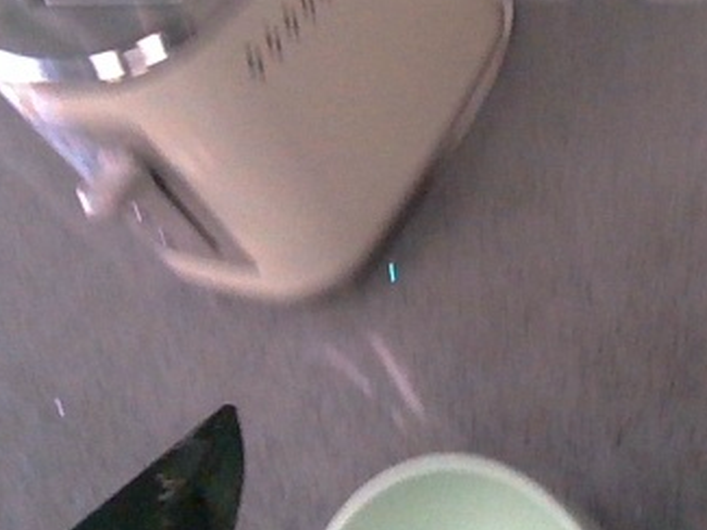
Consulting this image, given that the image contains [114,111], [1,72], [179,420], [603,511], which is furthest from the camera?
[179,420]

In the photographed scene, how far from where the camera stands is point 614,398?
37.2cm

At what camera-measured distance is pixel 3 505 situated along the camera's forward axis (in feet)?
1.66

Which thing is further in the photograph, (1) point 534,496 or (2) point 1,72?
(2) point 1,72

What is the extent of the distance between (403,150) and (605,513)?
22.6 cm

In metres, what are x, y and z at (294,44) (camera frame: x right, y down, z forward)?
(-0.026, -0.101, 0.401)

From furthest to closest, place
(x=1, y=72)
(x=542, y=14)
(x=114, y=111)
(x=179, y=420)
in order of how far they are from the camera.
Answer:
(x=542, y=14) > (x=179, y=420) > (x=1, y=72) > (x=114, y=111)

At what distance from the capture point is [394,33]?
0.46 metres

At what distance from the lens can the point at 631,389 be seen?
370 millimetres

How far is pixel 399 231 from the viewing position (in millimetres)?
499

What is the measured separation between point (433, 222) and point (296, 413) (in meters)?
0.13

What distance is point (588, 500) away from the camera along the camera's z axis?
1.149 ft

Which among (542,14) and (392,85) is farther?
(542,14)

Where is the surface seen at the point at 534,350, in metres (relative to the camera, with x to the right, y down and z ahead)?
(0.086, 0.041, 0.407)

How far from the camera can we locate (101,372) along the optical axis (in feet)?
1.77

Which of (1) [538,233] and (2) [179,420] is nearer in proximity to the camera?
(1) [538,233]

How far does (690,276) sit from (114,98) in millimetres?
267

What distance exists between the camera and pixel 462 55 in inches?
20.08

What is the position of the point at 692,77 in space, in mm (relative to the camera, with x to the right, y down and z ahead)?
(193, -107, 470)

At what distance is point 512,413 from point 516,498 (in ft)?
0.41

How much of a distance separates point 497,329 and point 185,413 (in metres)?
0.18

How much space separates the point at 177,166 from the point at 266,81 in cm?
5.5

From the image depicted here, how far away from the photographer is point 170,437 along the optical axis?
479mm
